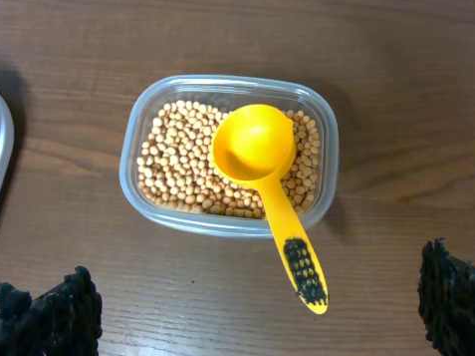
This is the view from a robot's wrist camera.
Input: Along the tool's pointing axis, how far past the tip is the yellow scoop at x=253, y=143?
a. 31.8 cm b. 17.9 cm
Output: b
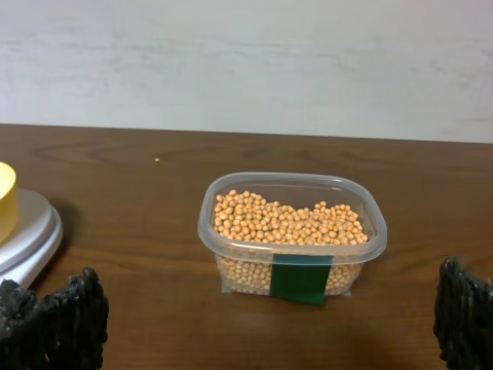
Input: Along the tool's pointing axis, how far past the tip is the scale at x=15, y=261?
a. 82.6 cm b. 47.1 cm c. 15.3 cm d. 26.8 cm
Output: c
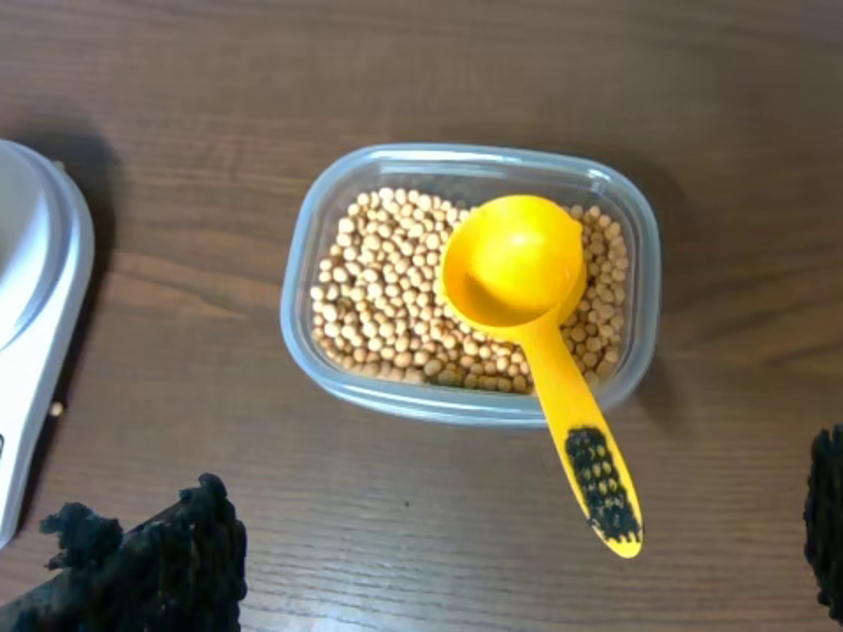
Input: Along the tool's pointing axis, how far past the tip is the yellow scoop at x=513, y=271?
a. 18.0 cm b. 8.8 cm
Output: a
